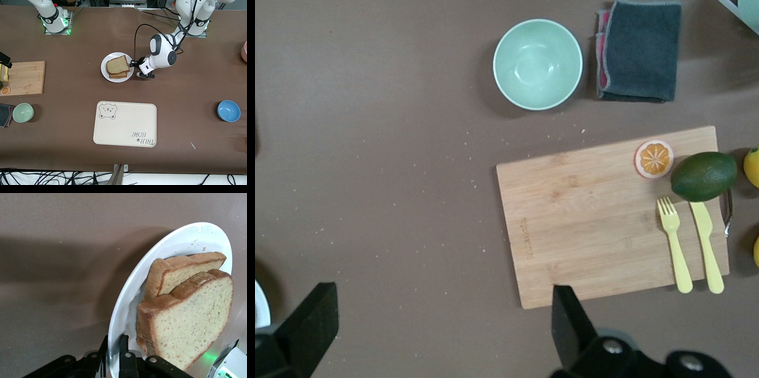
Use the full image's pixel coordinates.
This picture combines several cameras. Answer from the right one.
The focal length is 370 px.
How far left or right of the fingertips is the board at (593, 217)? In cm, please.
20.2 right

how far is the board at (593, 217) in front of gripper along the direction its pointing
In cm, please. Just the number.
39.1

